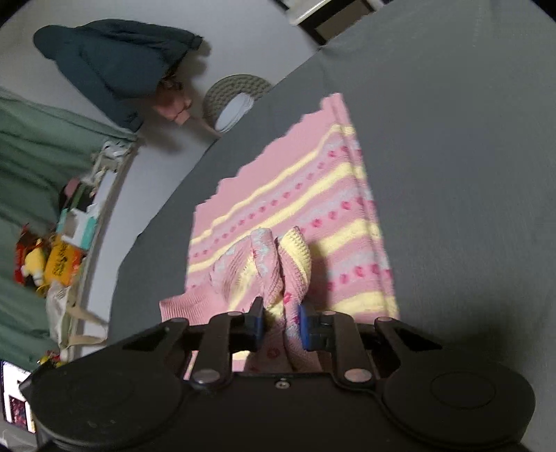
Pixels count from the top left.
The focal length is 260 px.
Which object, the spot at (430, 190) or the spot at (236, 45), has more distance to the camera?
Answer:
The spot at (236, 45).
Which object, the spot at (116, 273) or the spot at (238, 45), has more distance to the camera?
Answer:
The spot at (238, 45).
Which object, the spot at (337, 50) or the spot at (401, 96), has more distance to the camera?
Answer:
The spot at (337, 50).
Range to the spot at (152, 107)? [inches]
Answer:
44.1 inches.
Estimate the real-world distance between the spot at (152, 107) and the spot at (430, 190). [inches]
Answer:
56.2 inches.
